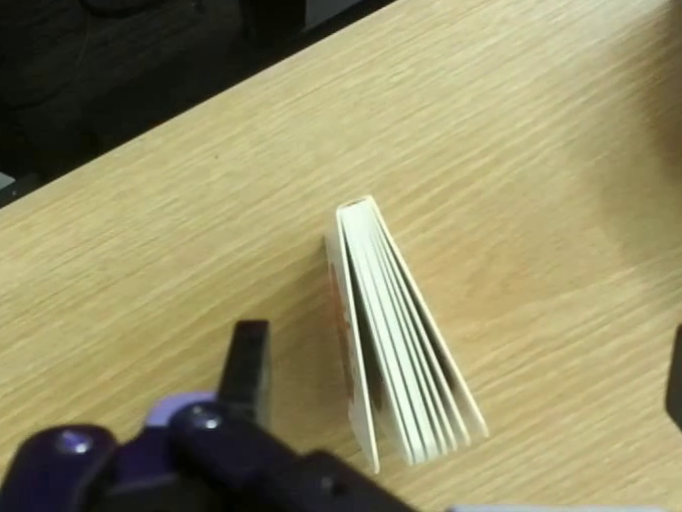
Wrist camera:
Query: How far back from the lens is the book @ (x=388, y=345)? Answer in a sentence.
Result: I'd say 0.236 m.
Query: ok so the spot at (x=513, y=232) and the spot at (x=378, y=261), which one is further away from the camera in this shot
Answer in a sentence.
Result: I'd go with the spot at (x=513, y=232).
Query: Between the book @ (x=388, y=345) and the spot at (x=513, y=232), how far is it? Tell me briefly.
Result: 0.136 m or so.
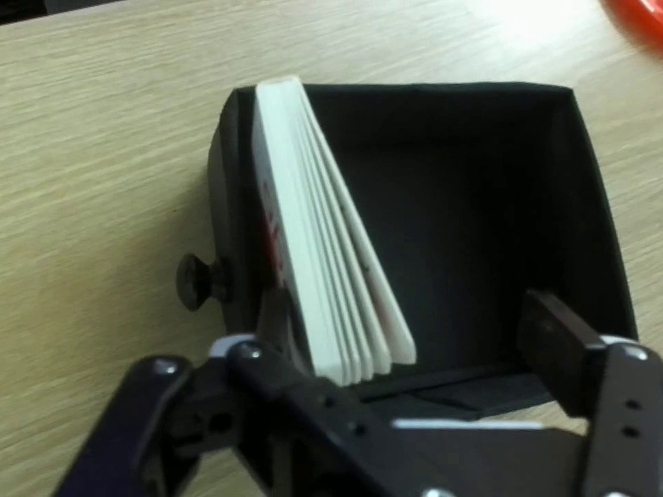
Query: How far back from the lens is the book @ (x=319, y=235)? Answer in a sentence.
Result: I'd say 0.153 m.
Query: ok so the box @ (x=460, y=208) and the spot at (x=628, y=411), which one is further away from the camera in this shot
Answer in a sentence.
Result: I'd go with the box @ (x=460, y=208).
Query: Between the box @ (x=460, y=208) and the book @ (x=319, y=235), how far is it? Tell me briefly.
Result: 0.147 m or so.
